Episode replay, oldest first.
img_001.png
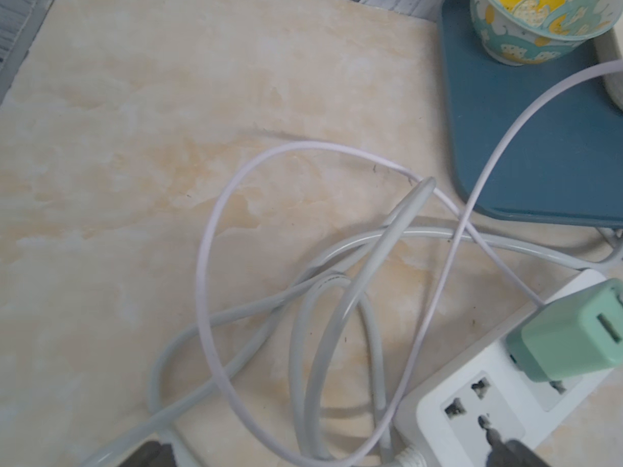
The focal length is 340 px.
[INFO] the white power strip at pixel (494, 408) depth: 0.160 meters
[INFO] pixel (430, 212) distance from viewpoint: 0.239 meters
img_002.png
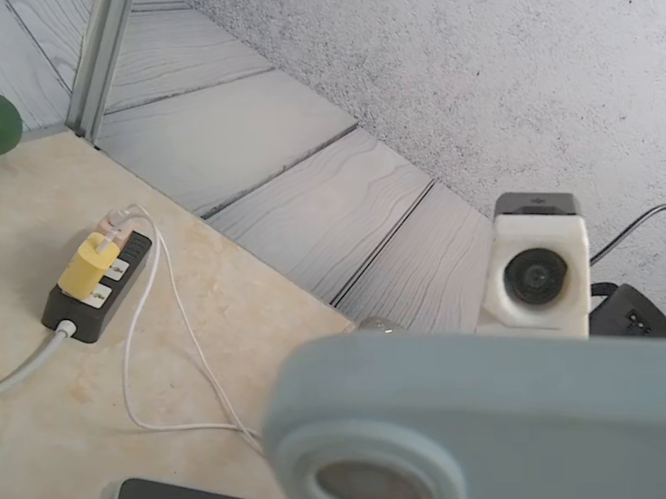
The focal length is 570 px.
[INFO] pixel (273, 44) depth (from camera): 0.789 meters
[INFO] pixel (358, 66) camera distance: 0.769 meters
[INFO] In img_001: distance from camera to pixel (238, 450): 0.165 meters
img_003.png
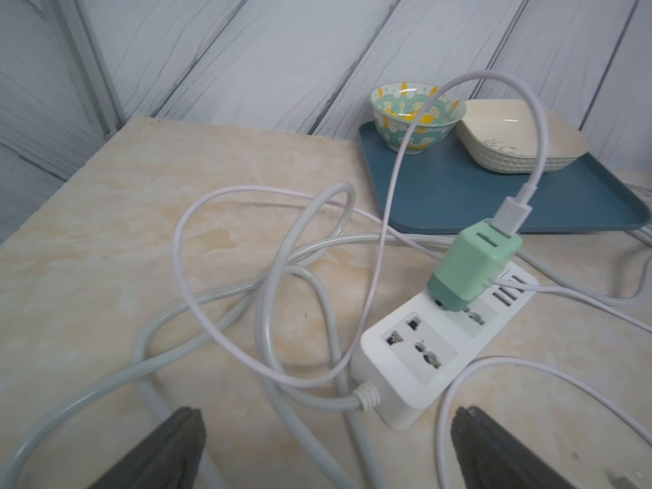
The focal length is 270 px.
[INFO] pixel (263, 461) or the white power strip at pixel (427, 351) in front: pixel (263, 461)
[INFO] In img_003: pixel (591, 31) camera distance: 0.379 meters
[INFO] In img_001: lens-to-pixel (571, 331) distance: 0.137 meters
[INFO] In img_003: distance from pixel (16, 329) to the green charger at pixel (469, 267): 0.269 meters
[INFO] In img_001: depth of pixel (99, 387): 0.170 meters
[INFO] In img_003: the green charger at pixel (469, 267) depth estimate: 0.152 meters
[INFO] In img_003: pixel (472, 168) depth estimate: 0.351 meters
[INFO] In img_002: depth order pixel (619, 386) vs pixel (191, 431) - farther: pixel (191, 431)
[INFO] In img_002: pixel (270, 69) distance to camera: 0.797 meters
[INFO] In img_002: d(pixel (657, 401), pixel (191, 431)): 0.504 meters
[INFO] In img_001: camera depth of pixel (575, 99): 0.285 meters
